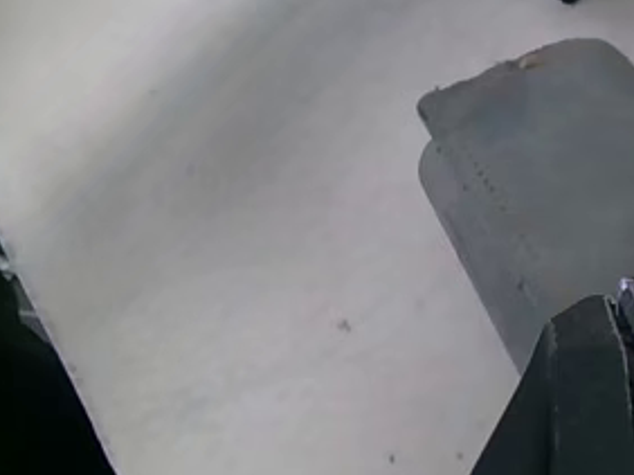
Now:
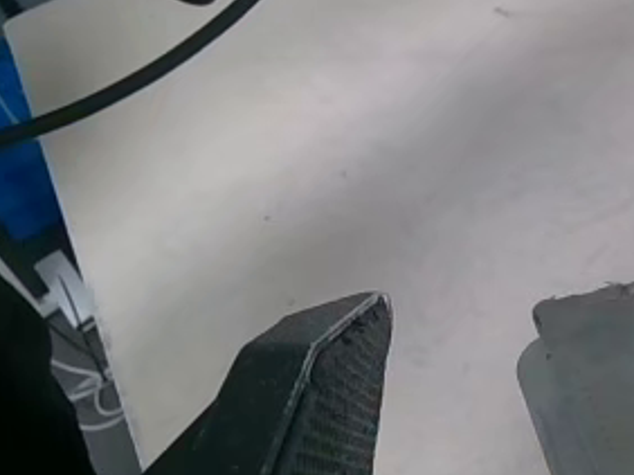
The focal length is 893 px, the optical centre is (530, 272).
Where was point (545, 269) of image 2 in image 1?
[443, 76]
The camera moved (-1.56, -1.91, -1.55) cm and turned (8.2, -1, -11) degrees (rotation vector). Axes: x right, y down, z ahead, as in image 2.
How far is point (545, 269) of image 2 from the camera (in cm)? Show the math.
Same point in image 1: (443, 76)
Lens distortion: small
With the camera's turn undone = (443, 76) rotated by (-8.2, 1, 11) degrees = (486, 195)
Shift in y = 195 - 269 = -74 px
Pixels from centre = 195 - 272 = -77 px
Depth = (focal length · move down - pixels from centre · move ahead) / shift = (893 · (-1.91) - (-77) · (-1.55)) / (-74) = (-1705.63 - 119.35) / (-74) = -1824.98 / (-74) = 24.7 cm
